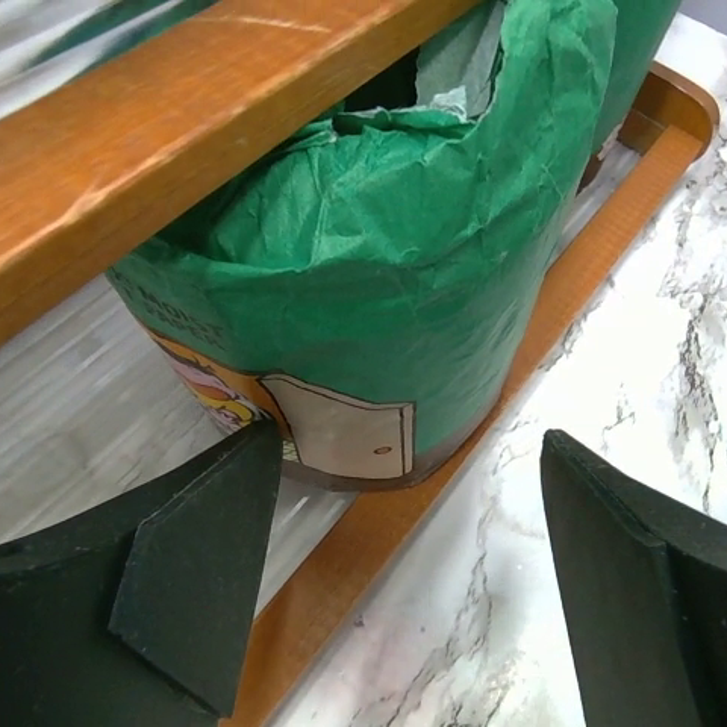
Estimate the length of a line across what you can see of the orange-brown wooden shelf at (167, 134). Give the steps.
True span ≈ 2.1 cm
Edges: (114, 61), (209, 192)
Apparent span = √((209 − 114)² + (192 − 61)²) = 162 px
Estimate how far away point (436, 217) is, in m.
0.085
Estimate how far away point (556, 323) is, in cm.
22.9
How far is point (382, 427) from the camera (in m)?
0.135
